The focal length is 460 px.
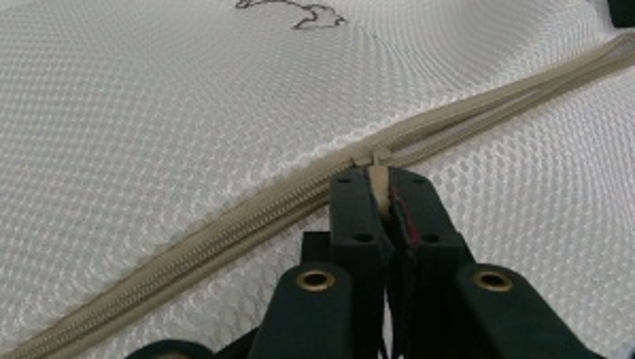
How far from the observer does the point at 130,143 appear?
6.47 inches

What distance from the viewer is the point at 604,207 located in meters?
0.17

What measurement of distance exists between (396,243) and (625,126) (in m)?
0.16

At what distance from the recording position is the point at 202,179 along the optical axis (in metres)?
0.13

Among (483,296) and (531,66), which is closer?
(483,296)

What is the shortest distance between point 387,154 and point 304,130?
0.03 m

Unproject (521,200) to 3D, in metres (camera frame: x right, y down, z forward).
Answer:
(0.069, 0.007, 0.153)

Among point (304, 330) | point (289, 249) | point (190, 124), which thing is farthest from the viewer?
point (190, 124)

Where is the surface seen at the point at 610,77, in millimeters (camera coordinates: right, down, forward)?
(136, -47, 209)

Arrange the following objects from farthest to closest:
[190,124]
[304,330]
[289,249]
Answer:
[190,124] > [289,249] > [304,330]

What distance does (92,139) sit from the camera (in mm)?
170

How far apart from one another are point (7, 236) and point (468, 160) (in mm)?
150

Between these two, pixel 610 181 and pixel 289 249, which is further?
pixel 610 181

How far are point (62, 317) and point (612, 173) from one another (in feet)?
0.63

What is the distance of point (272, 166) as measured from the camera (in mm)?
127

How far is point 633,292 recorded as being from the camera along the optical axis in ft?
0.51

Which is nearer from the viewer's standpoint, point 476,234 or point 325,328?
point 325,328

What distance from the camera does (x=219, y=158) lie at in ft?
0.46

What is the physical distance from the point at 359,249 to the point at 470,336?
0.074 ft

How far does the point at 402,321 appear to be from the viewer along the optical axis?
0.268ft

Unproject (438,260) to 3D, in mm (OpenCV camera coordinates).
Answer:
(20, 13, 76)

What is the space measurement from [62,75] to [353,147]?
132 mm

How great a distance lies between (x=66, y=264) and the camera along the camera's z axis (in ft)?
0.41
